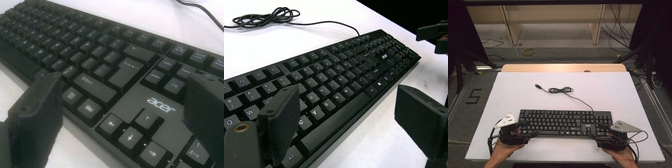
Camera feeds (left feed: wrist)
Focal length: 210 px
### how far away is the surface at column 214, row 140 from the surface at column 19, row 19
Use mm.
The distance is about 321 mm.

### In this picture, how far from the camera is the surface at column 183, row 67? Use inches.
Looks like 7.4 in.

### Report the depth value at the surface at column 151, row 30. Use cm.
27.3 cm, roughly.

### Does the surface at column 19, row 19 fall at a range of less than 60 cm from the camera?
Yes.

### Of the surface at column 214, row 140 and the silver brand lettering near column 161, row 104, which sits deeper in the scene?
The farther one is the silver brand lettering near column 161, row 104.

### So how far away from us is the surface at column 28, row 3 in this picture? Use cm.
About 35.7 cm from the camera.

